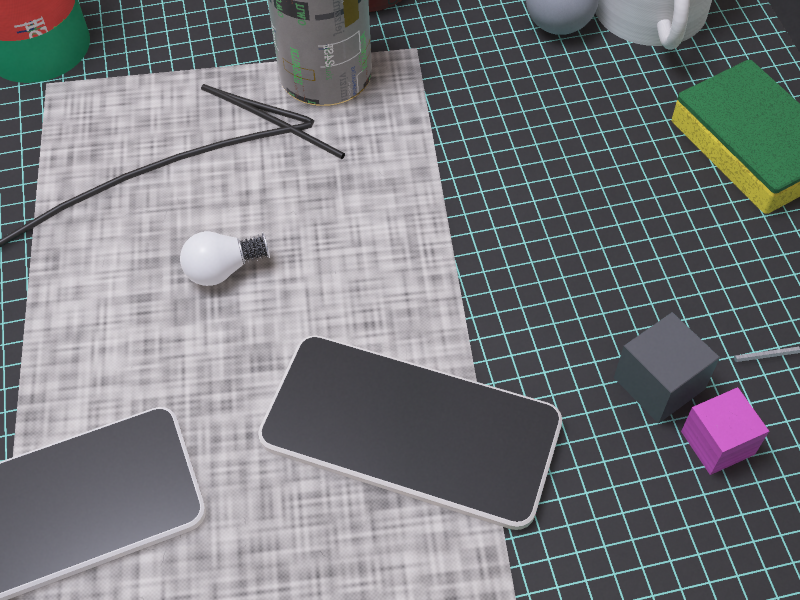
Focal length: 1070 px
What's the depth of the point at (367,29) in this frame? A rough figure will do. 713 mm.
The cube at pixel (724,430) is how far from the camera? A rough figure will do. 572 mm.
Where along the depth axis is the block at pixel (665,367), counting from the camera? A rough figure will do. 585 mm.
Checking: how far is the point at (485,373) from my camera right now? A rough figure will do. 627 mm.
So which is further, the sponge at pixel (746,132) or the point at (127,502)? The sponge at pixel (746,132).
